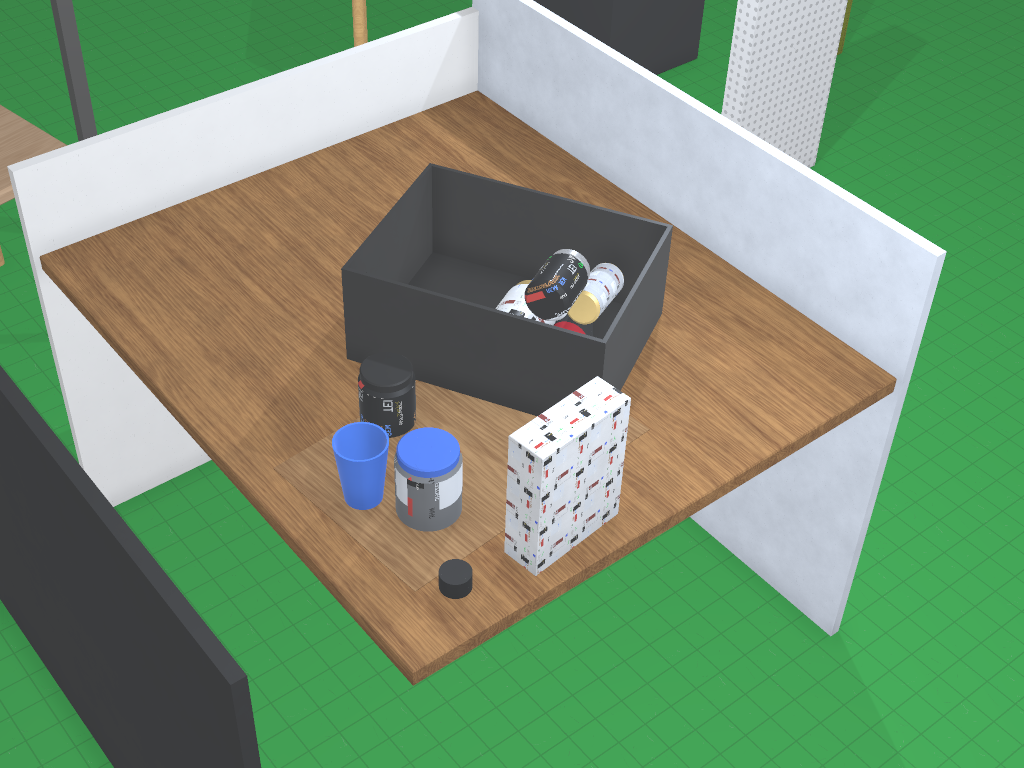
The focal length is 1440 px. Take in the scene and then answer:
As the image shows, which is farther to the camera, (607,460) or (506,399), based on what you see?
(506,399)

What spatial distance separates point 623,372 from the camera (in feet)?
6.922

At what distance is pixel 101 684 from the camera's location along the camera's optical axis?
6.909ft

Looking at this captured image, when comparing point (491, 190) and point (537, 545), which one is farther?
point (491, 190)

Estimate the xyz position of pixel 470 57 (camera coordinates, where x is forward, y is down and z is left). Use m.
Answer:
(2.700, -0.612, 0.078)

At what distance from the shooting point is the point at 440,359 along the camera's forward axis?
2085 millimetres

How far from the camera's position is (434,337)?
2062 millimetres

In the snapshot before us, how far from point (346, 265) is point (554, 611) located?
84.8 cm

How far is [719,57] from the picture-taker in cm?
411.3

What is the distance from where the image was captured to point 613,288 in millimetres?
2156

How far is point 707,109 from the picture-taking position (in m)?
2.280

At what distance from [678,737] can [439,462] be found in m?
0.829

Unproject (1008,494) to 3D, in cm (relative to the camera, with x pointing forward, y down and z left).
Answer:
(284.3, 21.8, -98.1)

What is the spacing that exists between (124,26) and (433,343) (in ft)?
8.210

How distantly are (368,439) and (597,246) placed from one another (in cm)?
52.6

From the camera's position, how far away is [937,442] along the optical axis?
2.948 meters

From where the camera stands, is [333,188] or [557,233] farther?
[333,188]
